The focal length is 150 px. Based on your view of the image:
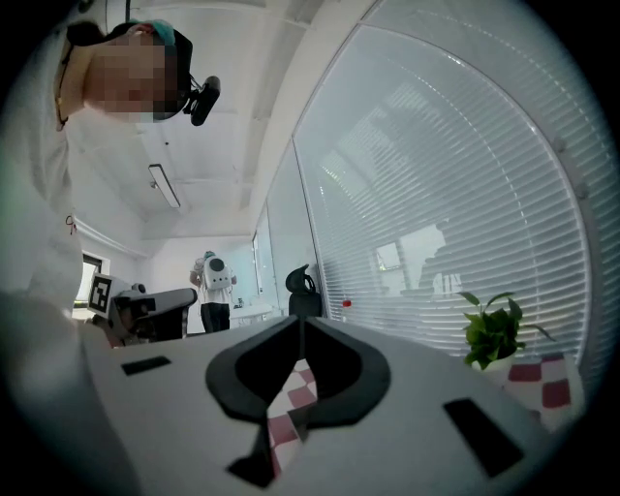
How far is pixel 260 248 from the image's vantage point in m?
2.79

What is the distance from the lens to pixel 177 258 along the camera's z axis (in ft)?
9.72

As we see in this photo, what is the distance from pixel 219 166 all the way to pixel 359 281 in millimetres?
3191

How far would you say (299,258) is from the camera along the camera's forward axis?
1198 mm

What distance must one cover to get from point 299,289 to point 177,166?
3.21m

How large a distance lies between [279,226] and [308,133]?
3.237 ft

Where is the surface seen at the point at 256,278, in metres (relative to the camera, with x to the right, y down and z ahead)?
(-1.239, 0.830, 3.684)

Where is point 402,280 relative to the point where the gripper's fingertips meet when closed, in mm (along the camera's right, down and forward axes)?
(360, 67, 351)

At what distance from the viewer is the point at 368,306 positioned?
0.60 m

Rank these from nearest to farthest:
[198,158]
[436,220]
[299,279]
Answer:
1. [436,220]
2. [299,279]
3. [198,158]

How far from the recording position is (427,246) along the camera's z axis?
0.38 m

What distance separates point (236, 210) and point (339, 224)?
13.050 feet

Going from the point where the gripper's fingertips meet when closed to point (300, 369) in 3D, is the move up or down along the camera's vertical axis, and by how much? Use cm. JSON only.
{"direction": "down", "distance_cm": 39.9}

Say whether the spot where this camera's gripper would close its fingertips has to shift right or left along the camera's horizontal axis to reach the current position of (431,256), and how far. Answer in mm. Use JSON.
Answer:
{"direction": "right", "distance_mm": 401}

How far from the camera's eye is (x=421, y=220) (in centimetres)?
38.8

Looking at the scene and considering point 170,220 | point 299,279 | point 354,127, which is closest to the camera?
point 354,127

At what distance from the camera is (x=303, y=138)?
1.02 m

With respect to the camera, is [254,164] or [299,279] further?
[254,164]

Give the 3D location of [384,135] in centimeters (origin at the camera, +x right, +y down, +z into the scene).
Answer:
(32.0, -44.4, 45.5)

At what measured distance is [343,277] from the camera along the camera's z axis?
75.0 cm

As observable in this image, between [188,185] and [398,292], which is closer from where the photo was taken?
[398,292]

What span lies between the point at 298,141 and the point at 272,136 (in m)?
1.03

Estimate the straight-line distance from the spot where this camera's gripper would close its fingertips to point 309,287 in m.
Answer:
0.90

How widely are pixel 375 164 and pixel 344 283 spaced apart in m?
0.58

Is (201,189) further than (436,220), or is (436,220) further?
(201,189)

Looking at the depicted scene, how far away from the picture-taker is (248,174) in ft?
9.73

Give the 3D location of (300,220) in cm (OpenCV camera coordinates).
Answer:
(-2.3, -20.9, 114.2)
